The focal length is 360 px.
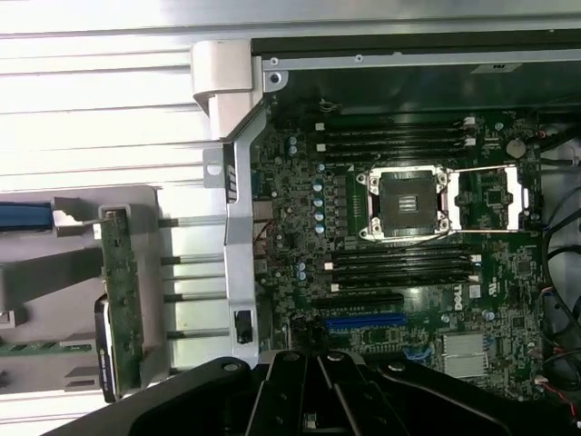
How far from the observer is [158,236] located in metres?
0.37

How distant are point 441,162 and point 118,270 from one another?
0.32 meters

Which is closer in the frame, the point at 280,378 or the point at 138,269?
the point at 280,378

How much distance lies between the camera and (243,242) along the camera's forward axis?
209 millimetres

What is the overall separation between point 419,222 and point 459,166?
0.230ft

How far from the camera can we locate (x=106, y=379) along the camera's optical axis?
0.980 feet

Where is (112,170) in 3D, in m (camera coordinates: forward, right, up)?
(0.372, -0.186, 0.054)

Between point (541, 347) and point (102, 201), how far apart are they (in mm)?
484

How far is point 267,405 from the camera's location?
81 millimetres

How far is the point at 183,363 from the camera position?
1.248ft

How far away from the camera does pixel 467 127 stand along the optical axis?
352mm

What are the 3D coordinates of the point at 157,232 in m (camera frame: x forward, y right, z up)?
(0.374, -0.138, -0.010)

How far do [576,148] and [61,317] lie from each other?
1.892 ft

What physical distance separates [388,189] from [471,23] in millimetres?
197

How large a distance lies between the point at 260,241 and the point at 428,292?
0.591ft

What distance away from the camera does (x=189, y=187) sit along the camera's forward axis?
37.5 centimetres

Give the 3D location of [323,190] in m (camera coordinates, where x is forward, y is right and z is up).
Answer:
(0.358, 0.034, 0.032)

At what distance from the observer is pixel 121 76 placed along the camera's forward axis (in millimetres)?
368

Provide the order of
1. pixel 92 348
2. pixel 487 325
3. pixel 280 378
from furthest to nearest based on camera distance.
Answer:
pixel 487 325 > pixel 92 348 > pixel 280 378

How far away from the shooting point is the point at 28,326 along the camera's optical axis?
0.37 m

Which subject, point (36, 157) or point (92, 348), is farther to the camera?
point (36, 157)

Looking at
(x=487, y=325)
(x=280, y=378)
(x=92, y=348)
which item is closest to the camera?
(x=280, y=378)

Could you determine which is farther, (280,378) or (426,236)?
(426,236)
